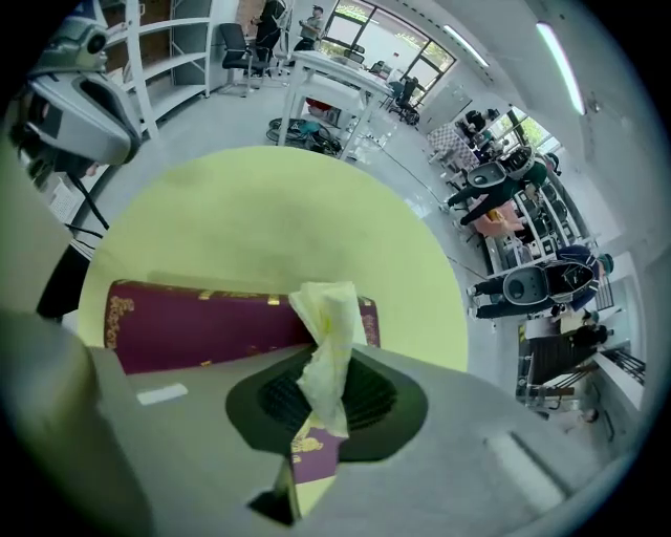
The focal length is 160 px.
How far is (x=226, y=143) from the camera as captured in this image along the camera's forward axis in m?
1.010

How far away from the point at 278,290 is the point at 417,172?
2.723 meters

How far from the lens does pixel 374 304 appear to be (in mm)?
149

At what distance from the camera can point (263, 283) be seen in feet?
0.505

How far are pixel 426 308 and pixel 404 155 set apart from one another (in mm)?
2730

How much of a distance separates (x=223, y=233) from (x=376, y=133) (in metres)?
2.790

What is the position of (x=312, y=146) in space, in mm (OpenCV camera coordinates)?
(-170, -1046, 1199)

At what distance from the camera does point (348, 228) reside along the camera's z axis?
0.695 ft

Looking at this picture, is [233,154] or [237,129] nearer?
[233,154]

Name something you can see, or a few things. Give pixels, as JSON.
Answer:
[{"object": "floppy cloth", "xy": [327, 325]}]

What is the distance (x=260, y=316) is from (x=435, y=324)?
10.45 inches

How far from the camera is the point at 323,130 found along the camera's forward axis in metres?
1.266

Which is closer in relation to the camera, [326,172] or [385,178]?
[326,172]

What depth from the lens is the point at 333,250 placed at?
193 millimetres

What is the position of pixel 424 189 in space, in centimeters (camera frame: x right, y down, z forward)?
(129.3, -106.3, 191.7)

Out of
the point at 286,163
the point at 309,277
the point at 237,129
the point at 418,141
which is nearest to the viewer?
the point at 309,277

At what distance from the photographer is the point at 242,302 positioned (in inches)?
4.00

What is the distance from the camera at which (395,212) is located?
0.861 feet
